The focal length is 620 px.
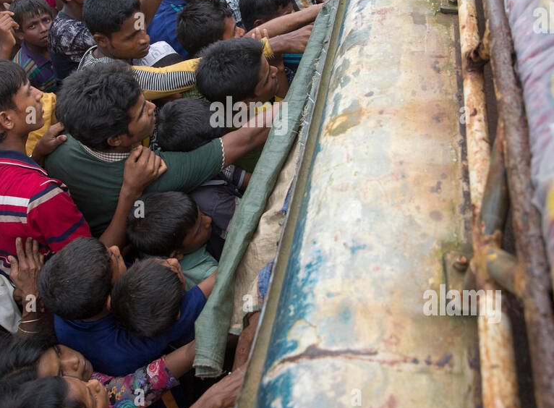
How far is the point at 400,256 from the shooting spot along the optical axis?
4.42 ft

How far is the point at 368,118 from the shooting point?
1695 millimetres

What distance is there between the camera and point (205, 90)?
273cm

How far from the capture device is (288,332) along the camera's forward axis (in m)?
1.28

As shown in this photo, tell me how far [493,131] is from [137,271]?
1228mm

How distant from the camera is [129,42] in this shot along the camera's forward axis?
10.0 feet

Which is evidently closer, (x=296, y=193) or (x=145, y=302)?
(x=296, y=193)

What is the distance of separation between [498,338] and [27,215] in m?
1.78

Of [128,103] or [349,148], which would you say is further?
[128,103]

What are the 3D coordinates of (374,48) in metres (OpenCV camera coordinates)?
(0.31, -0.50, 1.97)

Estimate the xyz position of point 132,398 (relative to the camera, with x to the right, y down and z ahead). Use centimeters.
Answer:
(-49, 66, 215)

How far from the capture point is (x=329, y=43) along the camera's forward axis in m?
2.23

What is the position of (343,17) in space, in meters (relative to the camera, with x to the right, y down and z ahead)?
(0.25, -0.71, 2.32)

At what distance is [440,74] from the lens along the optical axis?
182 centimetres

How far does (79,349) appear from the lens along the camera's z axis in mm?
2255

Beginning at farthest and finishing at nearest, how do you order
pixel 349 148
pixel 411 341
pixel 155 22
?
pixel 155 22 > pixel 349 148 > pixel 411 341

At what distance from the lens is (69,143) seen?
2542mm

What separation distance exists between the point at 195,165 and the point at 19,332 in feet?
3.07

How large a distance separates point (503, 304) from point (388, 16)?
128 centimetres

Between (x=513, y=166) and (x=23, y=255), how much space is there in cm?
188

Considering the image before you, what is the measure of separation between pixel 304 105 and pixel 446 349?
3.76ft

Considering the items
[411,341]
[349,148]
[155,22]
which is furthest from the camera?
[155,22]

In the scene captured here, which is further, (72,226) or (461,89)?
(72,226)
